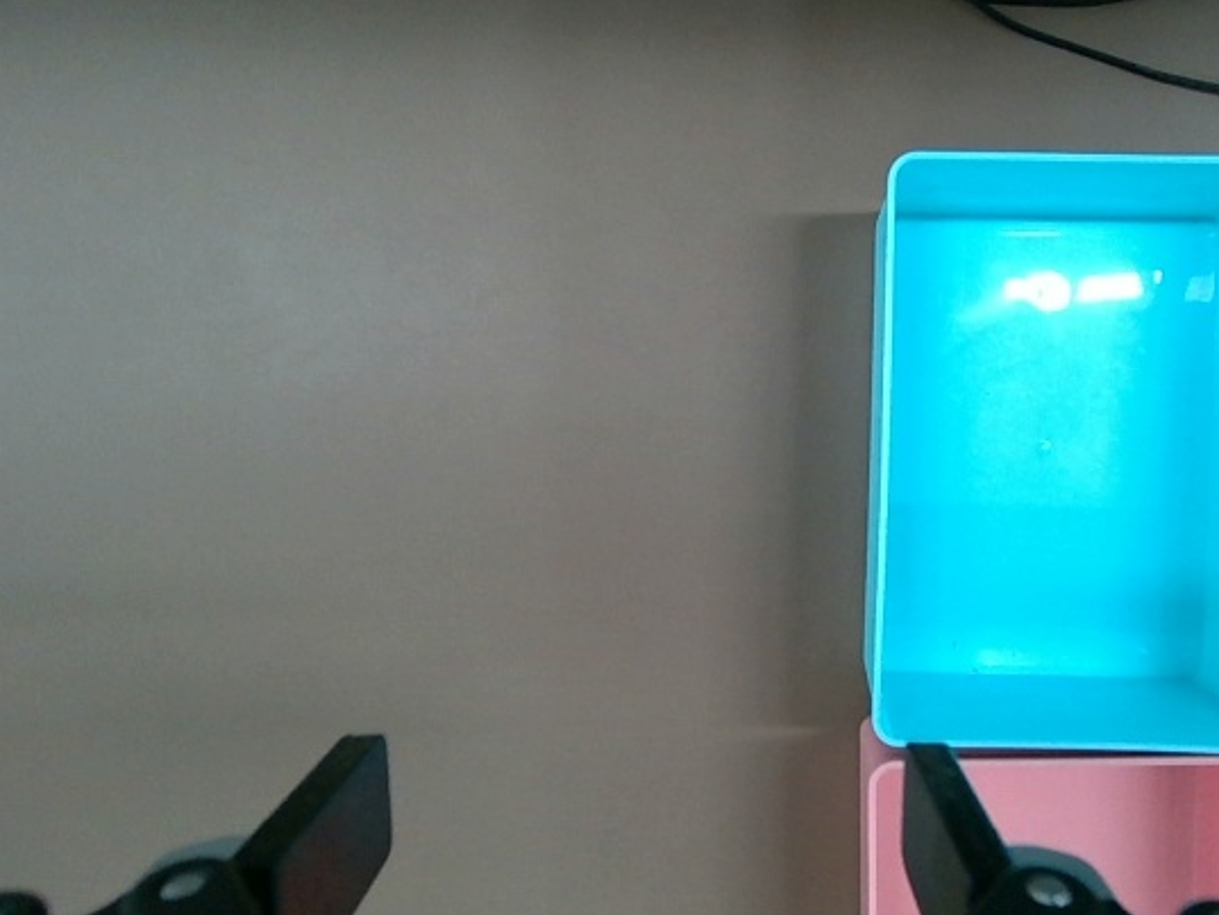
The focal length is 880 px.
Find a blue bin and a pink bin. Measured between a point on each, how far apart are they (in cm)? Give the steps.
Blue bin: pixel (1111, 325), depth ≈ 56.7 cm
Pink bin: pixel (1177, 829), depth ≈ 57.5 cm
Gap across the image ≈ 33.5 cm
Depth gap = 57.5 - 56.7 = 0.8 cm
Straight-line distance = √(gap across the image² + depth gap²) = √(33.5² + 0.8²) = 33.5 cm
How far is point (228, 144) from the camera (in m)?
0.57
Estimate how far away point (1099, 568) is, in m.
0.57
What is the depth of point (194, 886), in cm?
10.5
